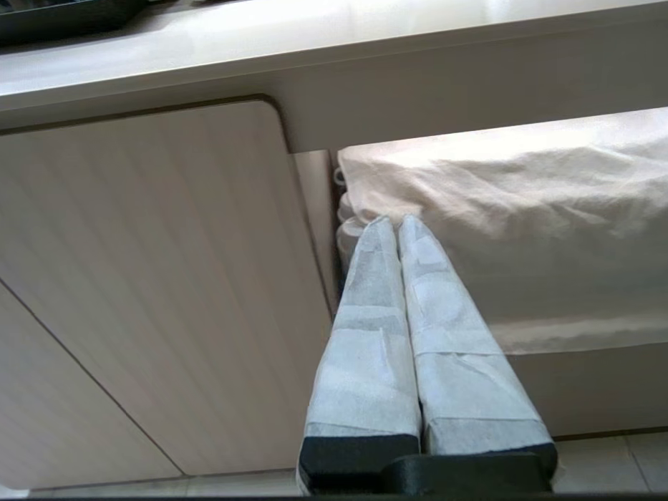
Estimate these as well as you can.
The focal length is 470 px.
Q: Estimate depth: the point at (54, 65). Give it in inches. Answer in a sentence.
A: The depth is 19.8 inches.
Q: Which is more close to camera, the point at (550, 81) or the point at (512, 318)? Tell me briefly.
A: The point at (550, 81), I think.
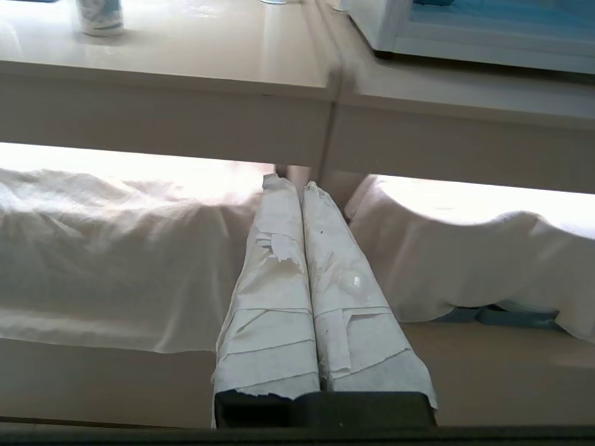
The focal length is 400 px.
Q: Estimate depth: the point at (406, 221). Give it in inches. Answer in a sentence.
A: The depth is 29.5 inches.
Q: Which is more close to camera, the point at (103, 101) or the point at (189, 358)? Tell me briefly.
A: The point at (103, 101), I think.
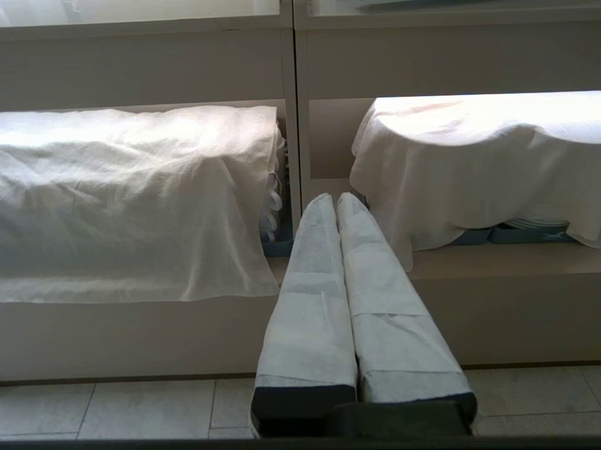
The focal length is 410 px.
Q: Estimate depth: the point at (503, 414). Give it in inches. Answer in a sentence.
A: The depth is 39.9 inches.
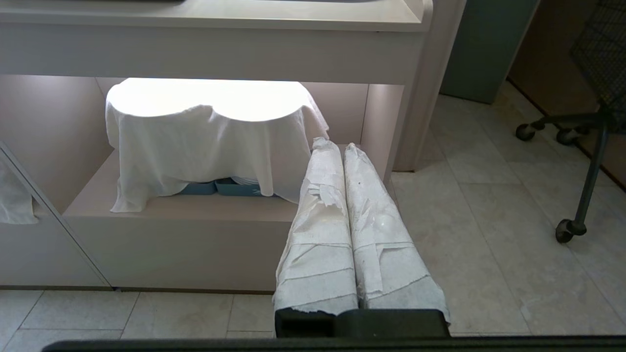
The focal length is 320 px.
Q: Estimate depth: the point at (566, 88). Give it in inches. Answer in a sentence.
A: The depth is 72.8 inches.
